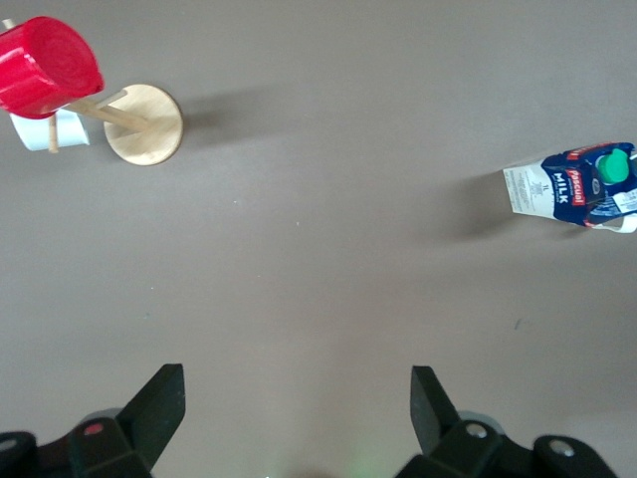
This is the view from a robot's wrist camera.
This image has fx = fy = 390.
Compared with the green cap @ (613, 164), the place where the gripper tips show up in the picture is lower.
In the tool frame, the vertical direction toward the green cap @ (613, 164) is up.
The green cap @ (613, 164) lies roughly 44.0 centimeters from the fingertips.
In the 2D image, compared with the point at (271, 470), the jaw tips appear higher.
